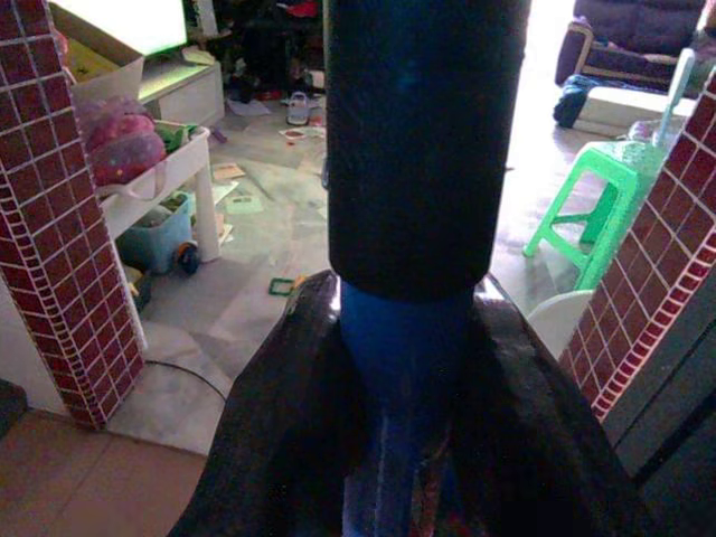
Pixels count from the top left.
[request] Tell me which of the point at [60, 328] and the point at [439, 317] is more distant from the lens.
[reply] the point at [60, 328]
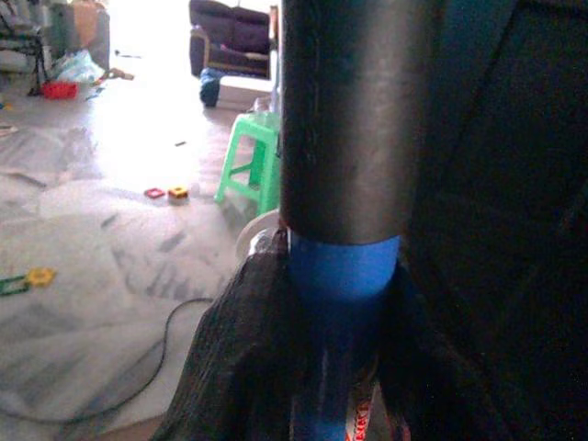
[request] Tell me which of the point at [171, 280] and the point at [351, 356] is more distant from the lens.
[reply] the point at [171, 280]
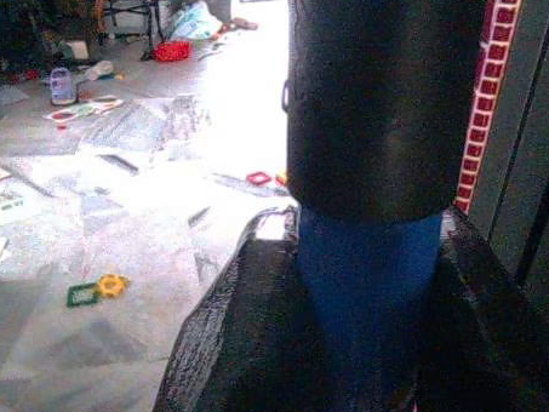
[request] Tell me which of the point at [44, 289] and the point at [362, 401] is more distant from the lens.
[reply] the point at [44, 289]
